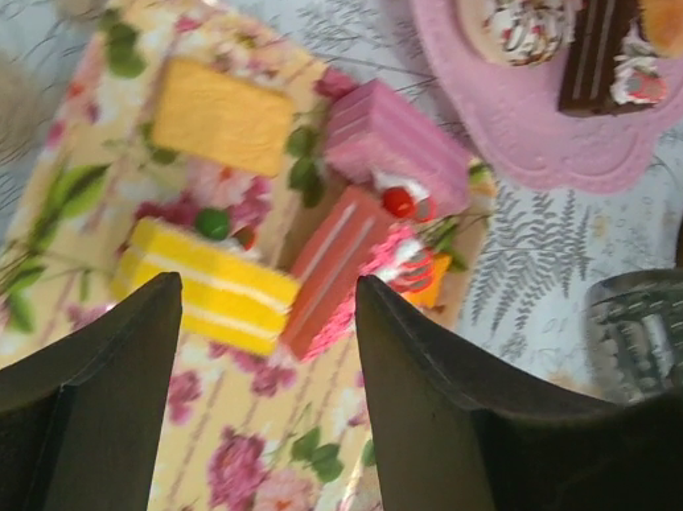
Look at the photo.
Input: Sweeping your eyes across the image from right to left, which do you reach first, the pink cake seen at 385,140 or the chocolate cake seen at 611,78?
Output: the chocolate cake
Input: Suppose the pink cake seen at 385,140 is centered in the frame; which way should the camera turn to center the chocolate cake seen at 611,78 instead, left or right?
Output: right
